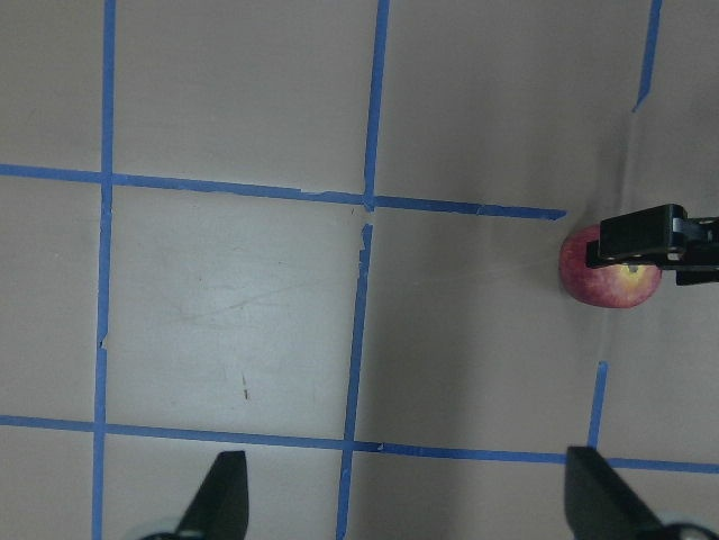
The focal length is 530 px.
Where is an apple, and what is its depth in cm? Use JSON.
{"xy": [618, 286], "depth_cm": 43.2}
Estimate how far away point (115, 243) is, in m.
0.476
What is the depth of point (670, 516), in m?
0.531
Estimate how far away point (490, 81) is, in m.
0.462
